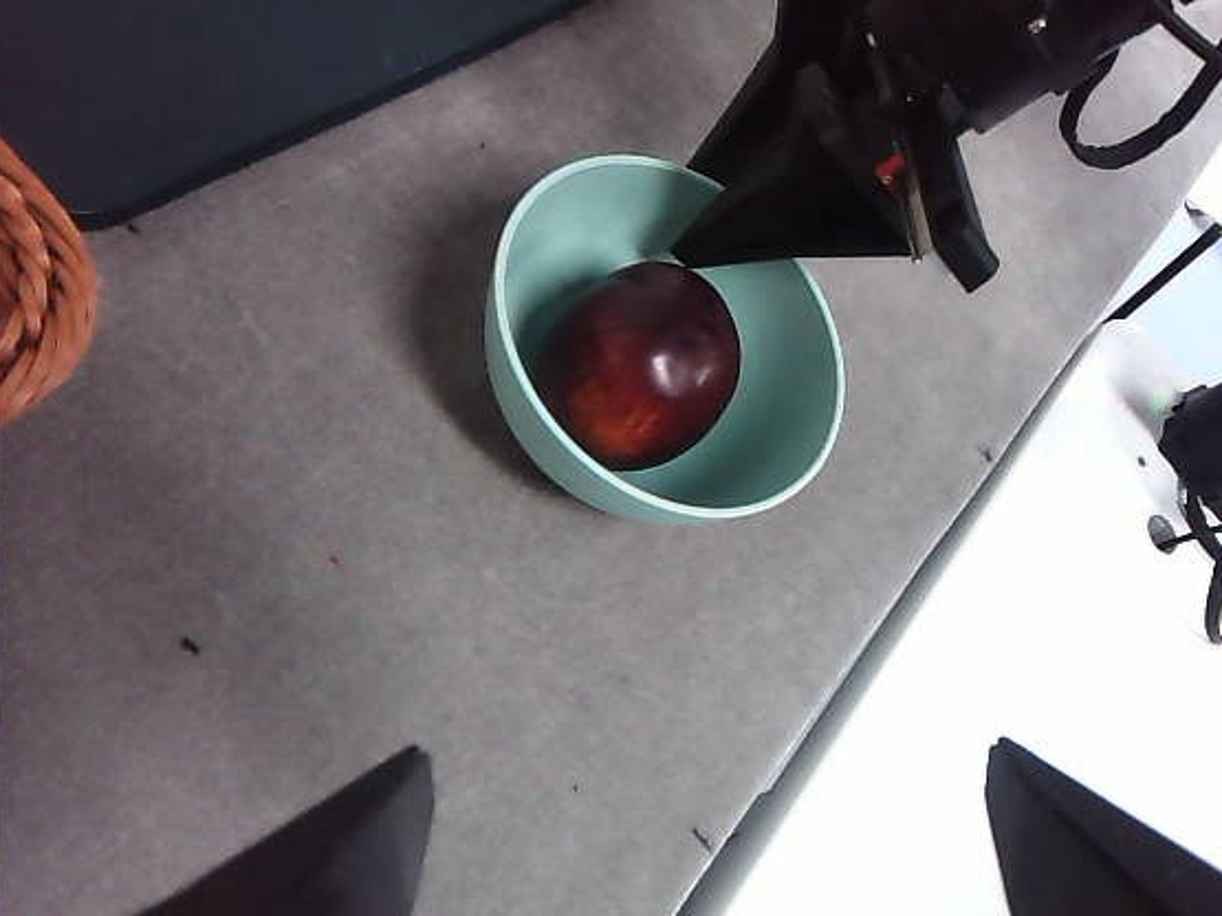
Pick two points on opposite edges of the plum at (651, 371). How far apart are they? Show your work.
Physical span ≈ 5.5 cm
Edge pixels: (582, 301), (709, 429)
Apparent span = √((709 − 582)² + (429 − 301)²) = 180 px
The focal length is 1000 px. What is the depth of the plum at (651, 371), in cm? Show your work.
Distance = focal length × physical span ÷ apparent span = 1000 × 5.5 ÷ 180 = 30.6 cm
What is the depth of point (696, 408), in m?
0.31
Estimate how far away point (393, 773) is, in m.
0.11
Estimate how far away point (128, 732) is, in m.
0.25
